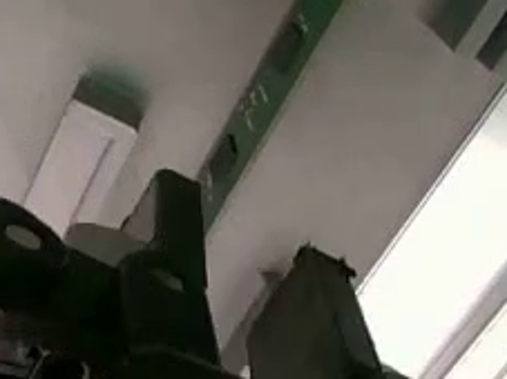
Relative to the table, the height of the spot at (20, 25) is 0.000 m.
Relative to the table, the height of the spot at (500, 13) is 0.023 m.
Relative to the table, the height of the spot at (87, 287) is 0.108 m.
